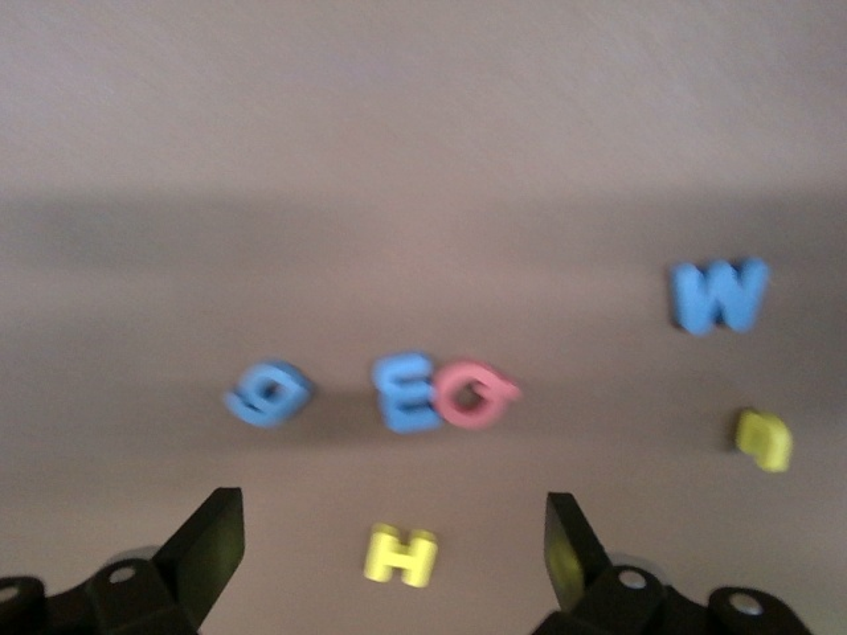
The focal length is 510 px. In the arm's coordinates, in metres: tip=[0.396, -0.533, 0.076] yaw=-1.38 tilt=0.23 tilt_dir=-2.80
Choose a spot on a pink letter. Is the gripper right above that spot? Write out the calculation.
Pink letter: pixel (495, 390)
Spot straight below the gripper: (399, 405)
Error right in the picture ≈ 0.045 m
Error up in the picture ≈ 0.006 m
Picture right, in the arm's axes = (cos(yaw), sin(yaw)) = (cos(-1.38), sin(-1.38)) = (0.190, -0.982)
Picture up, in the arm's axes = (-sin(yaw), cos(yaw)) = (0.982, 0.190)
Move = error right * picture right + error up * picture up = 0.045 * (0.190, -0.982) + 0.006 * (0.982, 0.190) = (0.014, -0.043) m
Goal = tip + move = (0.396, -0.533) + (0.014, -0.043) = (0.410, -0.576) m
Length of the move = sqrt(0.014^2 + (-0.043)^2) = 0.045 m
Lined up (within 0.02 m)? 0.045 >= 0.02, so no
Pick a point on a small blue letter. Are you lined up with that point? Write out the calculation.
Small blue letter: pixel (724, 294)
Spot straight below the gripper: (399, 405)
Error right in the picture ≈ 0.144 m
Error up in the picture ≈ 0.051 m
Picture right, in the arm's axes = (cos(yaw), sin(yaw)) = (cos(-1.38), sin(-1.38)) = (0.190, -0.982)
Picture up, in the arm's axes = (-sin(yaw), cos(yaw)) = (0.982, 0.190)
Move = error right * picture right + error up * picture up = 0.144 * (0.190, -0.982) + 0.051 * (0.982, 0.190) = (0.077, -0.132) m
Goal = tip + move = (0.396, -0.533) + (0.077, -0.132) = (0.473, -0.665) m
Length of the move = sqrt(0.077^2 + (-0.132)^2) = 0.153 m
Lined up (within 0.02 m)? 0.153 >= 0.02, so no
